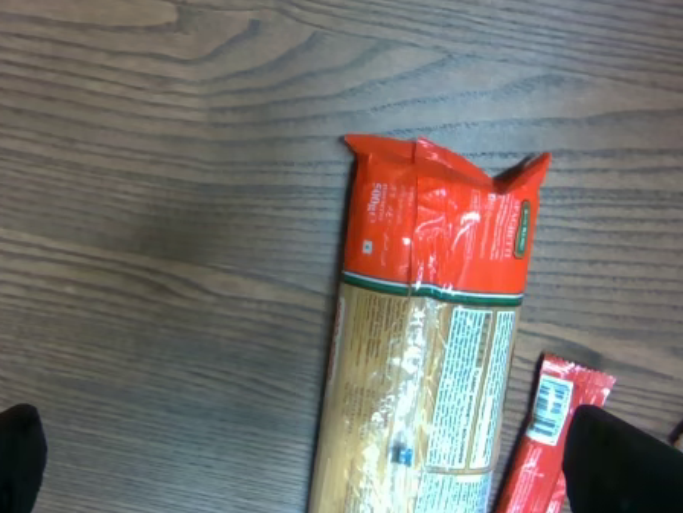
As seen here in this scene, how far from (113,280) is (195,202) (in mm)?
58

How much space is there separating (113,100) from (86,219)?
2.36 inches

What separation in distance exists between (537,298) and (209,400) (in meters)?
0.17

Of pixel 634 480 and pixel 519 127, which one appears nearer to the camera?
pixel 634 480

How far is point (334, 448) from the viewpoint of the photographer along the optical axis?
0.766 feet

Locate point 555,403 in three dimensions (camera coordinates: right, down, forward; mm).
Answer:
(105, 73, 253)

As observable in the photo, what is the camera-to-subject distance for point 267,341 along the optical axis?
9.82 inches

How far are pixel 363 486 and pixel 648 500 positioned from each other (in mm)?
179

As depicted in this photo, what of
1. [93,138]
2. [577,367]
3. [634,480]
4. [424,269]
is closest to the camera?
[634,480]

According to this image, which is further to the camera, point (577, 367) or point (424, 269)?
point (577, 367)

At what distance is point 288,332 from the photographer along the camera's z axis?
250mm

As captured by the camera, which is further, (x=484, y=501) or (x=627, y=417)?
(x=627, y=417)

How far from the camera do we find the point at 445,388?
0.725 ft

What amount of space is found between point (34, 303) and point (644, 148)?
31.2cm

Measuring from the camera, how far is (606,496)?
0.08 meters

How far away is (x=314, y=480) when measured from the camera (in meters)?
0.24

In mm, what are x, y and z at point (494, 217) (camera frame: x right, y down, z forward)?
(63, -16, 213)

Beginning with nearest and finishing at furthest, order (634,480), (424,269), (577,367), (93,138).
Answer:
(634,480)
(424,269)
(93,138)
(577,367)

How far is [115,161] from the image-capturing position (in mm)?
235

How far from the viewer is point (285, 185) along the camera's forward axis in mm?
241

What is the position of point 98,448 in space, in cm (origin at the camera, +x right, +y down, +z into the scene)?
(-12.9, 10.2, 25.1)

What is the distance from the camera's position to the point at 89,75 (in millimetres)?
229

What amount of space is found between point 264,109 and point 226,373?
0.438 feet
